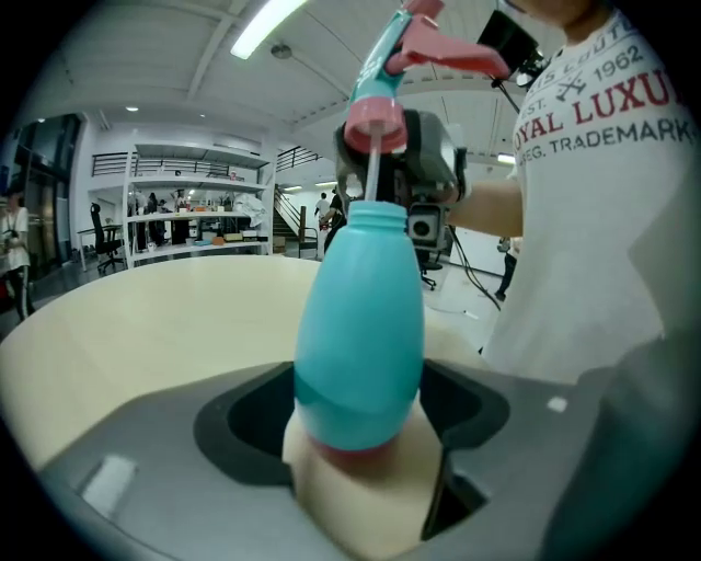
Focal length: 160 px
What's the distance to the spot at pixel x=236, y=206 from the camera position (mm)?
2030 millimetres, roughly.
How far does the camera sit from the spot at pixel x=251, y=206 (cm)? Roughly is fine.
Depth: 208 centimetres.
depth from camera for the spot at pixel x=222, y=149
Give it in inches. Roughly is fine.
Maybe 57 inches.
